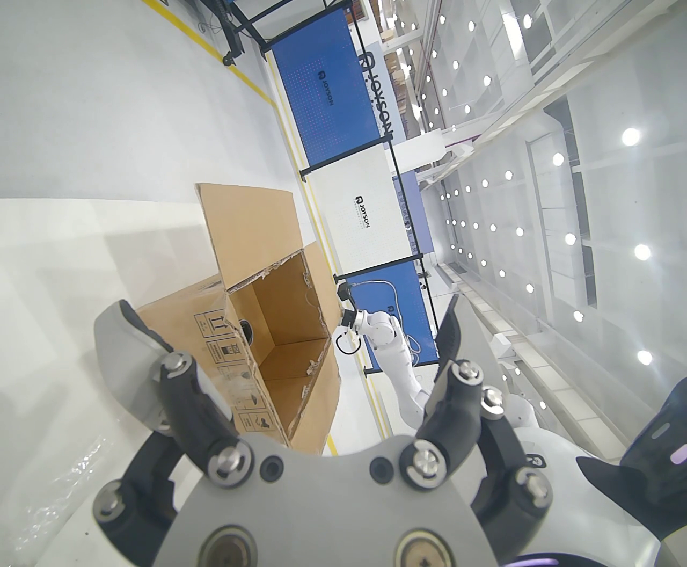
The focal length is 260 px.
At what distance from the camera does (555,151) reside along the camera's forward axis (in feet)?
13.813

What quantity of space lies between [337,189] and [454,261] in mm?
5323

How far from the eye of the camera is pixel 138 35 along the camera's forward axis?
3.991ft

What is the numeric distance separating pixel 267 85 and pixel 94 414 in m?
3.622

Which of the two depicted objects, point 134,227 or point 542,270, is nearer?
point 134,227

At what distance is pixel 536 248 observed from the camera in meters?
5.191

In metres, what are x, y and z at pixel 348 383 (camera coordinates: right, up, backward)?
(0.248, -1.175, -3.161)

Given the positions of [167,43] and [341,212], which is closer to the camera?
[167,43]

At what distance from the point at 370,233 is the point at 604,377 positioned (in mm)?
4965

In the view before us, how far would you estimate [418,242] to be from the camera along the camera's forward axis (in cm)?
310.2

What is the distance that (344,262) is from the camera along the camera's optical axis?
3.406 meters

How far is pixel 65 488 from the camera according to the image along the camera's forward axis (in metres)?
0.227

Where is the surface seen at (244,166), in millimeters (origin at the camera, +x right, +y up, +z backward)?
(-660, 958, -1996)

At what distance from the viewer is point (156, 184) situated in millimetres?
1182

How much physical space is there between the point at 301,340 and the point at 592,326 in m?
6.100

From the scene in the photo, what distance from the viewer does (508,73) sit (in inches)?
162.29

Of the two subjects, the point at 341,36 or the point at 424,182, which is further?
the point at 424,182
